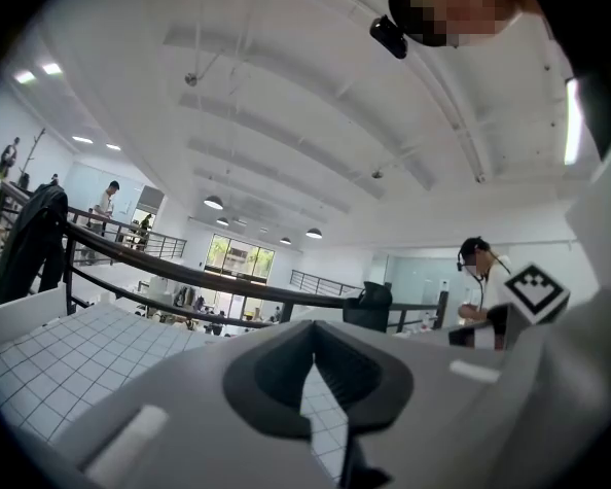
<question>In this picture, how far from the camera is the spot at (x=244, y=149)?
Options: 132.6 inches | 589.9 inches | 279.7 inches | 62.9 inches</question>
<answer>132.6 inches</answer>
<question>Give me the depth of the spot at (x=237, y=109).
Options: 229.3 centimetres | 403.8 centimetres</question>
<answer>229.3 centimetres</answer>
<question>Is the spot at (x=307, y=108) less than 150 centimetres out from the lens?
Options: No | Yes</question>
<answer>No</answer>
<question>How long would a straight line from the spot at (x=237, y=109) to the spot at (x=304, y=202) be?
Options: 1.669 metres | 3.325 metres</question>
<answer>3.325 metres</answer>
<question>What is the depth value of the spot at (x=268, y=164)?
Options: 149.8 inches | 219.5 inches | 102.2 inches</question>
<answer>149.8 inches</answer>
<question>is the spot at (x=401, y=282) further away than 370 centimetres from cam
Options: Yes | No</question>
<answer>Yes</answer>
